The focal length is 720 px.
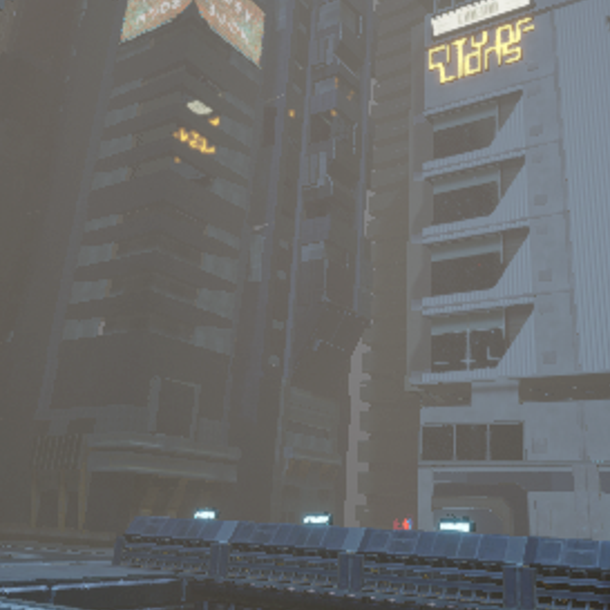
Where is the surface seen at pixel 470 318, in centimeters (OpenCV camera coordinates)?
(1276, 87, 5409)

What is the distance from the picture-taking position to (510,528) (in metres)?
47.9

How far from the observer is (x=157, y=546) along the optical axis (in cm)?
3113

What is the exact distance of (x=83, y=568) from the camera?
30.2 metres

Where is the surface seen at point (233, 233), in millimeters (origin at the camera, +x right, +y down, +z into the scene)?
(-5530, -5911, 57412)

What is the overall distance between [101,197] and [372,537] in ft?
127

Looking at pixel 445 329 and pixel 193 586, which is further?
pixel 445 329

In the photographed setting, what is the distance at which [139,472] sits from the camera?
45.8 meters

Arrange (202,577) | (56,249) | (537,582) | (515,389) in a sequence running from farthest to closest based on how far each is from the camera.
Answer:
1. (56,249)
2. (515,389)
3. (202,577)
4. (537,582)

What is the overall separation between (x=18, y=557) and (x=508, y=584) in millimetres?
23130

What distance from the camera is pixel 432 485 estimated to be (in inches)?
2044

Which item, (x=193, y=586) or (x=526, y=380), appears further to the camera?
(x=526, y=380)

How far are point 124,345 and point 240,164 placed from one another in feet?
60.2

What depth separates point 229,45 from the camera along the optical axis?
59148 mm

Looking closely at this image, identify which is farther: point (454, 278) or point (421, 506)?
point (454, 278)

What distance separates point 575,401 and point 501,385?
5.29 metres

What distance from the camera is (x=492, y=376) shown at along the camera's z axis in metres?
51.3

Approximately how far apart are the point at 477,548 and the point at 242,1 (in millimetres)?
52649

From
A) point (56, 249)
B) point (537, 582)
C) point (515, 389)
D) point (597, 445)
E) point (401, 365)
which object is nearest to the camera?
point (537, 582)

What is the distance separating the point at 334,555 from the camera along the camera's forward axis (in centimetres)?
2620

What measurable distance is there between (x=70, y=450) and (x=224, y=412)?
36.9 ft

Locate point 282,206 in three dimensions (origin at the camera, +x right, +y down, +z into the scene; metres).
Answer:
(-1.66, -8.22, 58.28)

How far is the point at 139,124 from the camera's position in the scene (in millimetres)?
55790
